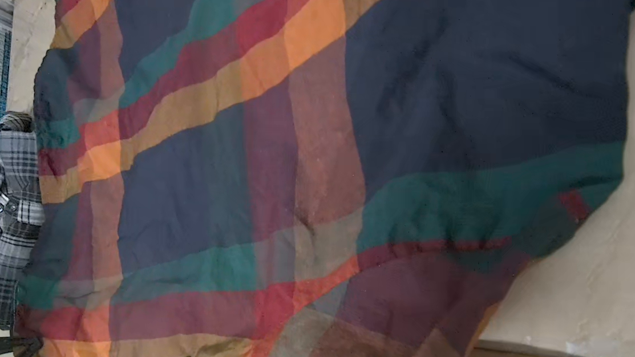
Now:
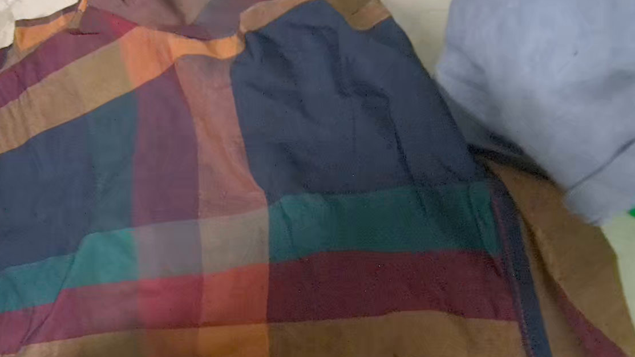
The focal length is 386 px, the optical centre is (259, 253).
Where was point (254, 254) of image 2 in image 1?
out of view
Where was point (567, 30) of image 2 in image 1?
out of view
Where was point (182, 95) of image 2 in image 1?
out of view
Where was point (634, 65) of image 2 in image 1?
out of view
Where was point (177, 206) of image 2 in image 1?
out of view
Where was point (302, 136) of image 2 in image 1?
out of view
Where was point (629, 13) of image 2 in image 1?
out of view
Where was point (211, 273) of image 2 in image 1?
out of view
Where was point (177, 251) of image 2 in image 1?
out of view
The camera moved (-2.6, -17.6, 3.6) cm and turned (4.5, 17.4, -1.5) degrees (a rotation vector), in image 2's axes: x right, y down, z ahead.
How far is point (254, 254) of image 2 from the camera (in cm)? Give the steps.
Match in image 1: out of view, so can't triangulate
Depth by eye: about 24.0 cm
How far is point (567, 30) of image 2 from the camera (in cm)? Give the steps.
Match in image 1: out of view, so can't triangulate
Depth by eye: about 11.9 cm
